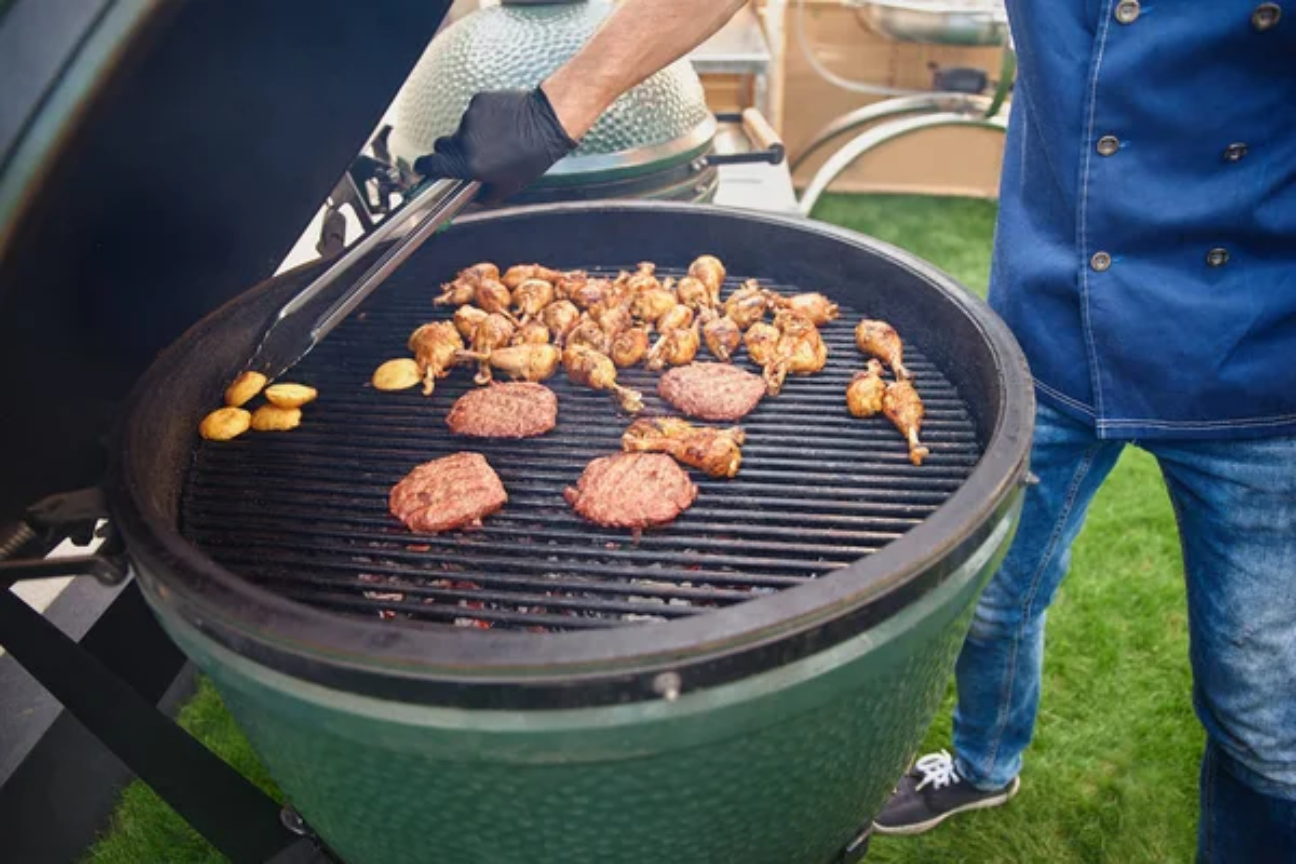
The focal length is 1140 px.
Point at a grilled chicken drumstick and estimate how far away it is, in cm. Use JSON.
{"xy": [687, 443], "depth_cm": 107.0}
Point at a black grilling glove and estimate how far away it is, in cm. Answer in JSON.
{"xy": [500, 143], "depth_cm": 114.7}
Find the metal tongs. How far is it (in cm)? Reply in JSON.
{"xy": [316, 327], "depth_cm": 112.2}
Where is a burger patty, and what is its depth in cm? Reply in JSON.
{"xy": [631, 491], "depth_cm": 101.7}
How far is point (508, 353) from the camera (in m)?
1.24
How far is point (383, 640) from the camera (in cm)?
76.3
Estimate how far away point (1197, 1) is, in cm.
93.2
